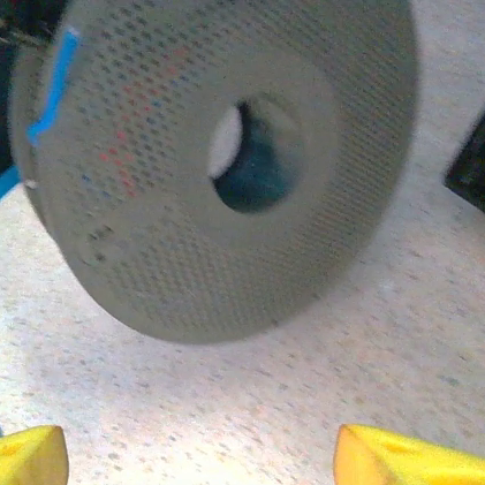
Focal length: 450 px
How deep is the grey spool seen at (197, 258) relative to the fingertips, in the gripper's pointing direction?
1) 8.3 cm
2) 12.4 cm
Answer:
2
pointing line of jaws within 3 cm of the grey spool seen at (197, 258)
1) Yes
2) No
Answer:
1
